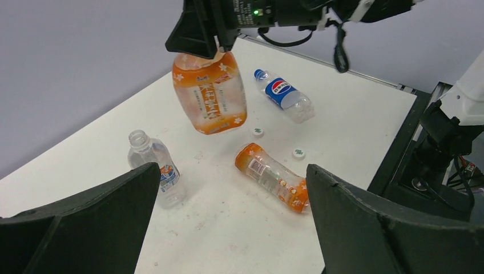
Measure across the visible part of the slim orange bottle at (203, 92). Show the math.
True size ≈ 10.2 cm
Edge pixels: (178, 97), (242, 85)
Size in pixels = √((242 - 178)² + (97 - 85)²) = 65 px
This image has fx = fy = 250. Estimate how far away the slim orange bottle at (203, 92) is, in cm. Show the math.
Depth = focal length · true size / size in pixels = 250 · 10.2 / 65 = 39.2 cm
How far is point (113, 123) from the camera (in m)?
0.699
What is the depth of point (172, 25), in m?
0.791
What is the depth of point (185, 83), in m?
0.357
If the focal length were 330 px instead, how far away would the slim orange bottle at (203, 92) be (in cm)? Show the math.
Depth = focal length · true size / size in pixels = 330 · 10.2 / 65 = 51.8 cm
